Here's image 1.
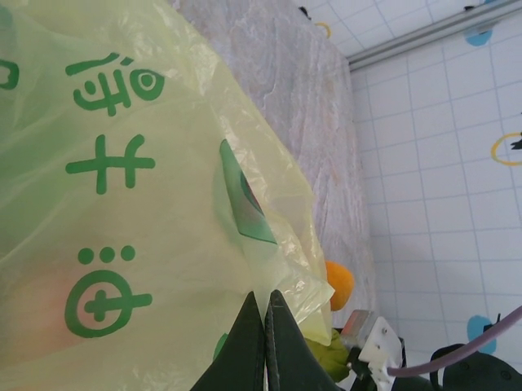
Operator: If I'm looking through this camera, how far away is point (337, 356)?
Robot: It's roughly 30.7 centimetres from the lens.
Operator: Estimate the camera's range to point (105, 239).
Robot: It's roughly 18.0 centimetres from the lens.
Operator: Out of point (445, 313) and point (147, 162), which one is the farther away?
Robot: Point (445, 313) sits farther back.
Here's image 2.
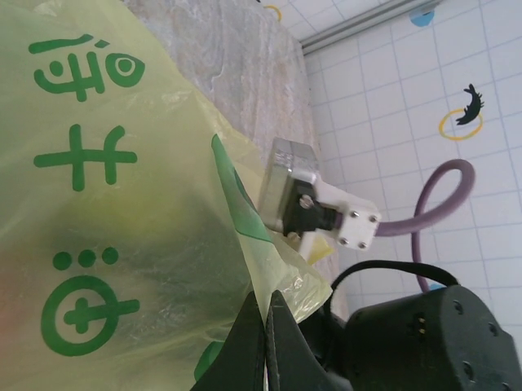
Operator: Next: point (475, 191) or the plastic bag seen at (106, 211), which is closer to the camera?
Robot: That's the plastic bag seen at (106, 211).
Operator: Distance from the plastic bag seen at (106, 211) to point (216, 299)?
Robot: 6.8 centimetres
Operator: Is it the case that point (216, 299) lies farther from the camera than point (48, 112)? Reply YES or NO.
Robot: NO.
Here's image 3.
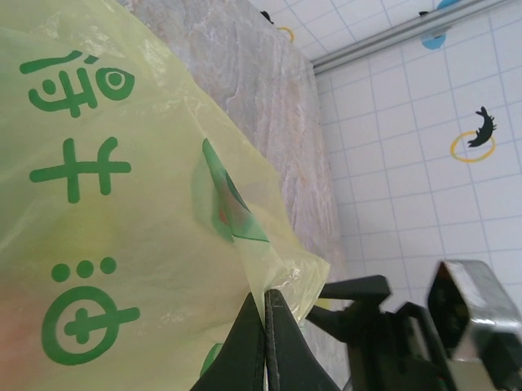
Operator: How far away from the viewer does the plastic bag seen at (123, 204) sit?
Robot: 21.4 centimetres, roughly.
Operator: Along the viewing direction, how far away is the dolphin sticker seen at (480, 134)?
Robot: I'd say 66.0 centimetres.
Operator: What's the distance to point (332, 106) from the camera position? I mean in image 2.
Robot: Somewhere near 80.1 centimetres.
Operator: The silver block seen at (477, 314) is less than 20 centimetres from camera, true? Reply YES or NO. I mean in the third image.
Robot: YES.
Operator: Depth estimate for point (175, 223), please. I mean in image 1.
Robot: 20.3 centimetres.
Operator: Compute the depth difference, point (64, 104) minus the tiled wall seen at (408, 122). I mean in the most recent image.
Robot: -52.2 centimetres, approximately.
